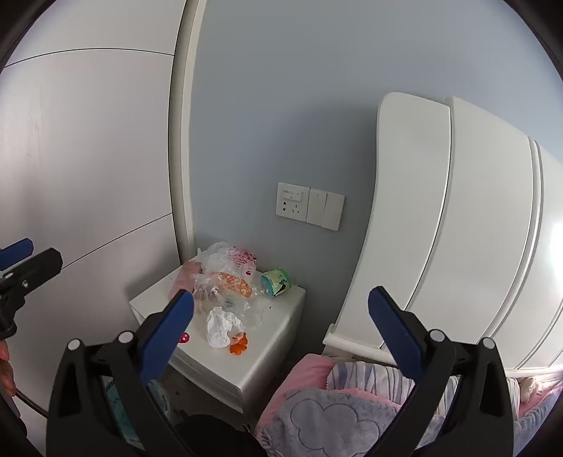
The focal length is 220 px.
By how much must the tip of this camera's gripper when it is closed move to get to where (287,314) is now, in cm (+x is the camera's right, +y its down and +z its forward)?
(1.6, 16.7, 39.3)

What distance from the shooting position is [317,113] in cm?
42.7

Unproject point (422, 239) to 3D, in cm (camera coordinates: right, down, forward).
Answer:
(22.7, 1.0, 29.5)

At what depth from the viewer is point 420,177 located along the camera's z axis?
0.280m

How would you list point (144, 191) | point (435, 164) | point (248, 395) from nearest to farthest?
point (435, 164)
point (248, 395)
point (144, 191)

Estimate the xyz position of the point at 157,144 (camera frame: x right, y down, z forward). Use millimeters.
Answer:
(-378, -272, 544)

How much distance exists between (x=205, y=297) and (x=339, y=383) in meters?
0.345

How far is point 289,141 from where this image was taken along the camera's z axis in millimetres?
482

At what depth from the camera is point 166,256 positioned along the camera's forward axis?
0.710 metres

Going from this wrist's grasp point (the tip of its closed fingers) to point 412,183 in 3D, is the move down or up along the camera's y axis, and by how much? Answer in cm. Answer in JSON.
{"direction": "up", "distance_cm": 11.4}

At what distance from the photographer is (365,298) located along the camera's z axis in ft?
1.181

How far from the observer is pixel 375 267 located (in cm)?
33.7

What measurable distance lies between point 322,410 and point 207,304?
325 millimetres

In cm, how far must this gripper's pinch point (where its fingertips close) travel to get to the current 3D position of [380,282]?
27.5

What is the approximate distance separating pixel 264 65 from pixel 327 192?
0.366 m

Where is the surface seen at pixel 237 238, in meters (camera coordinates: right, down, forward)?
(-0.136, 0.016, 0.670)

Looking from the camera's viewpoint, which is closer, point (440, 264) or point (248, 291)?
point (440, 264)

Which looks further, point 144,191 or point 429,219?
point 144,191

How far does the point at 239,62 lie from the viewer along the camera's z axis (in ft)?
1.451

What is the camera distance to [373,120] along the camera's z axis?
38.2 cm

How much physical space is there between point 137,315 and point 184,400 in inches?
19.91

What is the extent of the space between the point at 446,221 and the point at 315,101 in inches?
14.34

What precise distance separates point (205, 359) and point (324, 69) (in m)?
0.677

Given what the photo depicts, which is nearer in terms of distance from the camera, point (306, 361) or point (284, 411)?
point (284, 411)

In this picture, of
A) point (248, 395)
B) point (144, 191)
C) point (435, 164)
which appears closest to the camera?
point (435, 164)

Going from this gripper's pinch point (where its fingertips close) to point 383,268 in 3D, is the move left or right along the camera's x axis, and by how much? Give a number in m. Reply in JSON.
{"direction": "right", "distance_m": 0.170}

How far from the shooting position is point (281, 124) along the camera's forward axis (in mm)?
473
